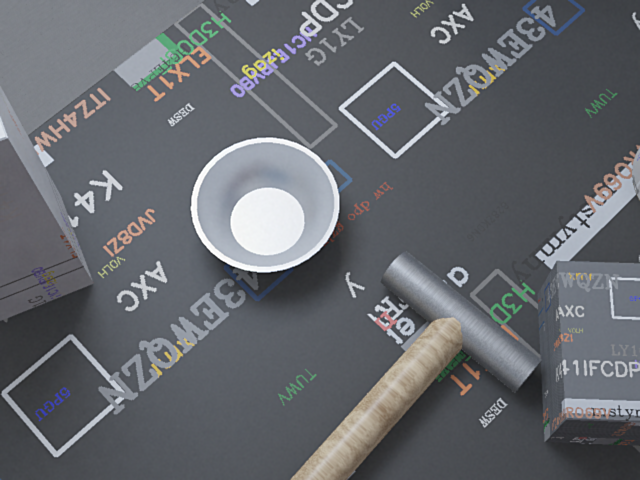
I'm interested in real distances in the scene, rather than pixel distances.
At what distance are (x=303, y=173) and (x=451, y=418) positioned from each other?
0.189 metres

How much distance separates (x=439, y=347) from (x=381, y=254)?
0.084m

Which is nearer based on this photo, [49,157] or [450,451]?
[450,451]

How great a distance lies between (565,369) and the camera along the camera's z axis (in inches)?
22.86

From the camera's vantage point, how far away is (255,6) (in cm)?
75.6

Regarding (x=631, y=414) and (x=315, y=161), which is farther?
(x=315, y=161)

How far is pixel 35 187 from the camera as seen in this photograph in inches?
21.07

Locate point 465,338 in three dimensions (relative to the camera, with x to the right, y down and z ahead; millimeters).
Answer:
(91, 62, 629)

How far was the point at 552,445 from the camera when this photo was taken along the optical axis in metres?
0.625

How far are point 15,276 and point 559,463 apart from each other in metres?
0.352

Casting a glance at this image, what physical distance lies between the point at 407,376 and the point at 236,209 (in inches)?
6.56

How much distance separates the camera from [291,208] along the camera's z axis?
0.685 meters

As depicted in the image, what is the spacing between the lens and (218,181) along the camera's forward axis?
0.677 metres

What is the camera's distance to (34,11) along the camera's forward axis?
1720mm

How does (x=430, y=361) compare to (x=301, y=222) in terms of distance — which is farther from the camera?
(x=301, y=222)

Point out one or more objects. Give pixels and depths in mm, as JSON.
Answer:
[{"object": "hammer", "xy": [419, 366], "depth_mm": 619}]

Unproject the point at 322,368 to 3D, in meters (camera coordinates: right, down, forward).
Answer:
(0.002, 0.082, 0.645)

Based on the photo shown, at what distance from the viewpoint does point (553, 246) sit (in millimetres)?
678
